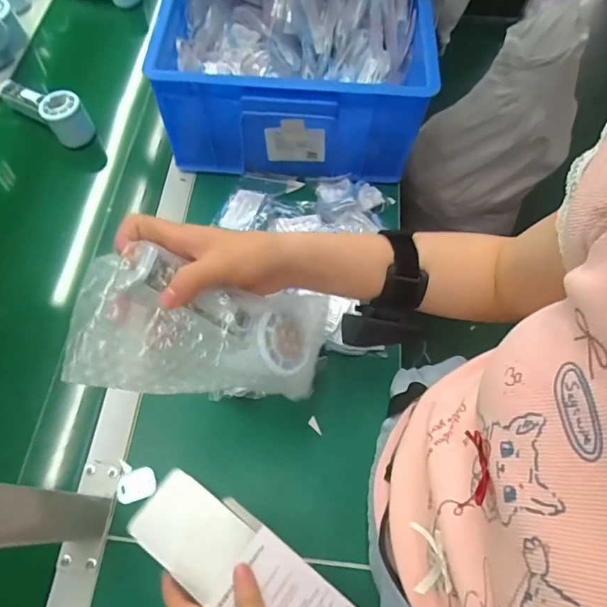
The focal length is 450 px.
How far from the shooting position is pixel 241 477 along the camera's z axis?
1.630 ft

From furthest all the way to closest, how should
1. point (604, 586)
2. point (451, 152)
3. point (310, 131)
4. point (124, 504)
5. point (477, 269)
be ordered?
point (451, 152) → point (310, 131) → point (124, 504) → point (477, 269) → point (604, 586)

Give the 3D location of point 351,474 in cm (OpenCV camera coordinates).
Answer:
(5.2, 18.7, 49.6)

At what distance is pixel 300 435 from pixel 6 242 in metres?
0.727

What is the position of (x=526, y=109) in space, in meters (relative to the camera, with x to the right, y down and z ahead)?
(0.442, -0.386, 0.907)

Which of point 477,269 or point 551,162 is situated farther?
point 551,162

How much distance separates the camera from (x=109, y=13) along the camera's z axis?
83.3 centimetres

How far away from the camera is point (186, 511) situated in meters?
0.417

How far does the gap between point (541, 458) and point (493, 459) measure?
26 mm

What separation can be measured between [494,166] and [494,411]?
0.939m

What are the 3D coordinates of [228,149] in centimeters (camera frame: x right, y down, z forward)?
(-10.1, -20.7, 60.1)

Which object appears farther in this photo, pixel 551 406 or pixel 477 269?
pixel 477 269

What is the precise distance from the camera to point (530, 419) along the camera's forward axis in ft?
0.676

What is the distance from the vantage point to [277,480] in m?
0.497

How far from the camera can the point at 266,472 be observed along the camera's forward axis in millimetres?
500

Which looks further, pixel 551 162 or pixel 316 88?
pixel 551 162

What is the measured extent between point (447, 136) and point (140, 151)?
65.7 centimetres

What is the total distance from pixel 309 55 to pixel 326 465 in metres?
0.543

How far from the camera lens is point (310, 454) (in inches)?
19.87

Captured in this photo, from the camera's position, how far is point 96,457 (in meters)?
0.486

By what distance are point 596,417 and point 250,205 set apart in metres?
0.497

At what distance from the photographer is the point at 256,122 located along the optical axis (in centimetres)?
56.0

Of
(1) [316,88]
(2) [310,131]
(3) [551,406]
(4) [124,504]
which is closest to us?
(3) [551,406]
